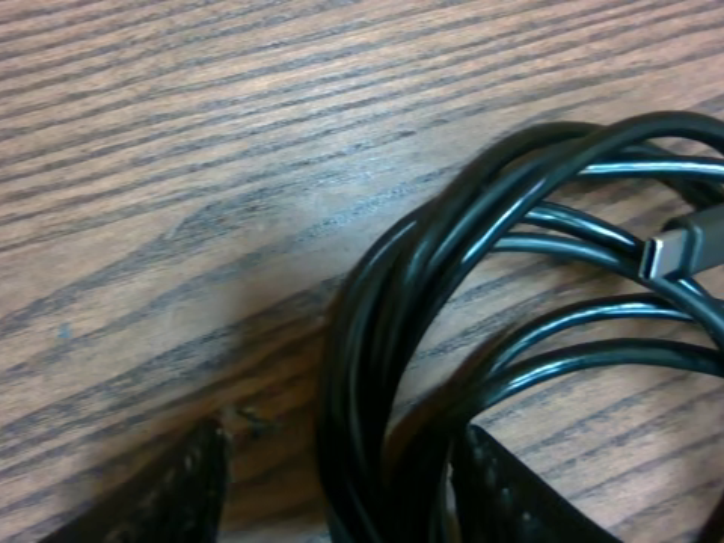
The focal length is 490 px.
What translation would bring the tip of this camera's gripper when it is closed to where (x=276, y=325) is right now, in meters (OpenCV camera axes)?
(-0.014, -0.022, 0.012)

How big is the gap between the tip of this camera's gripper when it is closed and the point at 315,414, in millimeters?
12

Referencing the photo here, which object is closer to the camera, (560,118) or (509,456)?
(509,456)

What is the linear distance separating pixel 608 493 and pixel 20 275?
0.138m

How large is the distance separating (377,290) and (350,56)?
0.183ft

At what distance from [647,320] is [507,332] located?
33 millimetres

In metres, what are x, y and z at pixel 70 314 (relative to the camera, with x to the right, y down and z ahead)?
(-0.063, 0.009, 0.103)

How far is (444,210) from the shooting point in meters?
0.094

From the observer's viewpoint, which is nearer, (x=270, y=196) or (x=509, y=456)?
(x=509, y=456)

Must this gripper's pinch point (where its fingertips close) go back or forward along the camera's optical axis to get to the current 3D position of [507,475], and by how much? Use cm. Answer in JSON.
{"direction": "back", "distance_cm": 2.4}

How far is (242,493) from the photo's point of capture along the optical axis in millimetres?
103

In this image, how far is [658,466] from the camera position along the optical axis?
0.112 meters

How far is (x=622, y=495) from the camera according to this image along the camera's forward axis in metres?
0.111

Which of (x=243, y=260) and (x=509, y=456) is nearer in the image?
(x=509, y=456)

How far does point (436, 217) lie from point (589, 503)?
0.074 meters

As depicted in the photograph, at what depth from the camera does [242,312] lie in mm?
106

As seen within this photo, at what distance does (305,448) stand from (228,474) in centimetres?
1.7

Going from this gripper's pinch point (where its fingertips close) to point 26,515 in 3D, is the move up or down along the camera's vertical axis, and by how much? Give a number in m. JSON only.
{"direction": "down", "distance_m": 0.017}

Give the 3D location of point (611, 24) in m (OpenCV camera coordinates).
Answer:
(0.060, -0.059, 0.119)

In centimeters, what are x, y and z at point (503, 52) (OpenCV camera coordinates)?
(3.3, -5.2, 11.6)

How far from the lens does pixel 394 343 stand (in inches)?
3.66

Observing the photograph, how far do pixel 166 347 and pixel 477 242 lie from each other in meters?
0.068

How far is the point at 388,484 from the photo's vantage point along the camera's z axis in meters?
0.102

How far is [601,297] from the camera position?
114 mm

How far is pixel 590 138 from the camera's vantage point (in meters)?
0.095
